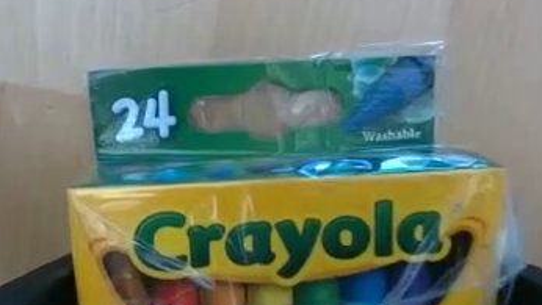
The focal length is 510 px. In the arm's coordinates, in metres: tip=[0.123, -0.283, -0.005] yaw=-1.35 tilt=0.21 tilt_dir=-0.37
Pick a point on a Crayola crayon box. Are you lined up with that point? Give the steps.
Crayola crayon box: at (284, 271)
Going straight down, the gripper lands at: (275, 276)
Gap right in the image ~ -0.005 m
Gap up in the image ~ 0.011 m
Image right, in the arm's axes = (cos(yaw), sin(yaw)) = (cos(-1.35), sin(-1.35)) = (0.219, -0.976)
Image up, in the arm's axes = (-sin(yaw), cos(yaw)) = (0.976, 0.219)
Move = gap right * image right + gap up * image up = -0.005 * (0.219, -0.976) + 0.011 * (0.976, 0.219) = (0.010, 0.007) m
Target = tip + move = (0.123, -0.283) + (0.010, 0.007) = (0.133, -0.276) m
Length of the move = sqrt(0.010**2 + 0.007**2) = 0.012 m
Lined up (within 0.02 m)? 0.012 < 0.02, so yes
